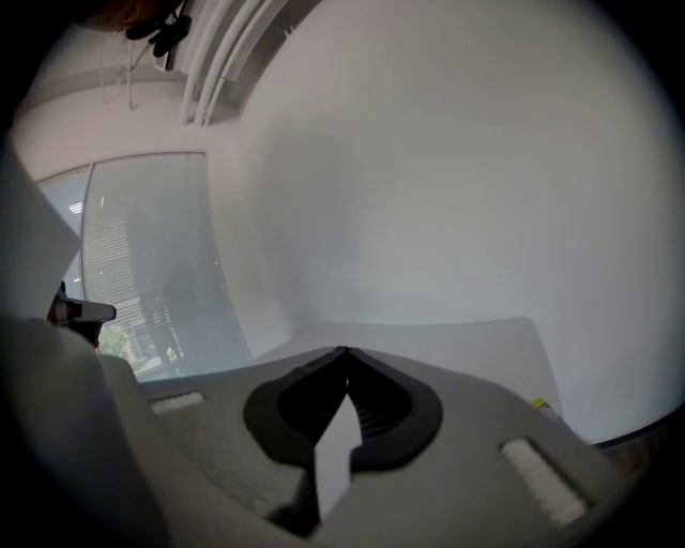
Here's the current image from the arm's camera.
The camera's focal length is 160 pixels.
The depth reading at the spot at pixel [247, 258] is 37 in.
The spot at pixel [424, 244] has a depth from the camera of 14 in.
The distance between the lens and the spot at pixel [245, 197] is 34 in.
